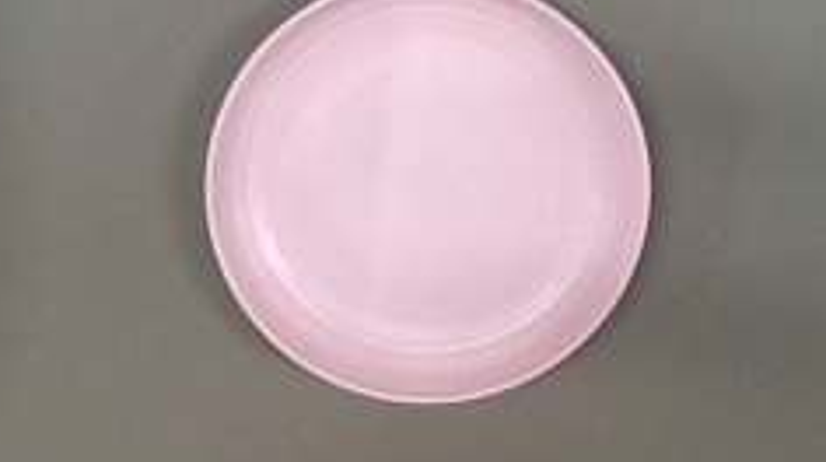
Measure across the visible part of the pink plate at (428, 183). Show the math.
Actual span ~ 20.4 cm
Edge pixels: (204, 189), (652, 189)
Span in pixels = 652 - 204 = 448 px
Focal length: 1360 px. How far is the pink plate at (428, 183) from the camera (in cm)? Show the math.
Distance = focal length * actual span / span in pixels = 1360 * 20.4 / 448 = 61.9 cm
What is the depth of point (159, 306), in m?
0.650
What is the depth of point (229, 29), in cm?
61.9
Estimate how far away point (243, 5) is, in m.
0.616
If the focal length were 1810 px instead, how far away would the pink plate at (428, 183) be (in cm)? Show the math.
Distance = focal length * actual span / span in pixels = 1810 * 20.4 / 448 = 82.4 cm
